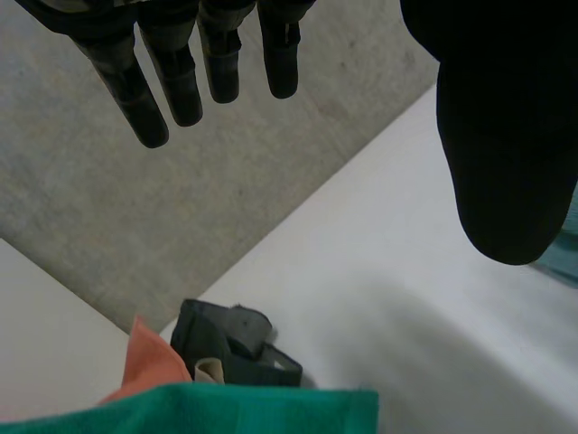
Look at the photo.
quick q: the surface at [93, 224] under 30 cm from the cam? (yes/no)
=> no
depth from camera for the surface at [359, 99]
In cm, please.
=> 69.6 cm
Tell me the distance from the viewpoint to the surface at [365, 332]. In cm, please.
=> 31.9 cm
How far is the surface at [99, 80] from where the picture was taken (cm)?
=> 59.4 cm
Tell me: the surface at [497, 324] or the surface at [131, 185], which is nearer the camera?
=> the surface at [497, 324]
Work out how far the surface at [483, 336] is from the camera's viewpoint. In cm, please.
=> 24.0 cm
Please give distance of the surface at [359, 99] from the surface at [99, 80]. In cm, please.
=> 47.0 cm
Q: distance between the surface at [93, 224] and the surface at [483, 336] (cm)?
=> 64.6 cm
